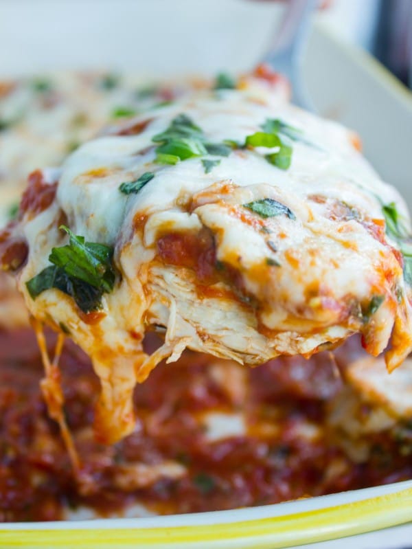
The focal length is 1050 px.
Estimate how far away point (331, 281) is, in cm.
25.5
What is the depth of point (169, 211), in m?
0.266
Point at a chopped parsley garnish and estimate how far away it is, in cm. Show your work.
Pixel: (77, 272)
Opposite edges: (26, 282), (112, 266)
Apparent size = sqrt((112 - 26)^2 + (282 - 266)^2) = 87 px
True size ≈ 2.3 cm
Distance = focal length * true size / apparent size = 1050 * 2.3 / 87 = 27.8 cm
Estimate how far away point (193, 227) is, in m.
0.261
